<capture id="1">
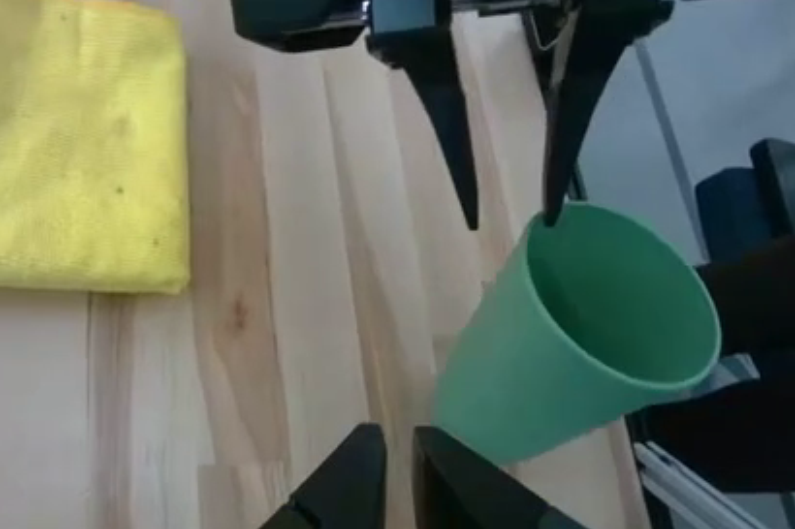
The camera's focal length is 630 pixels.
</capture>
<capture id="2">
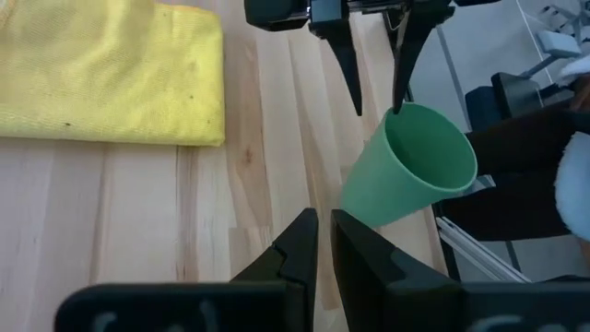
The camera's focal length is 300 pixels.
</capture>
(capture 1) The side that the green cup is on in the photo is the right.
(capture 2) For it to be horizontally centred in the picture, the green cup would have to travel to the left.
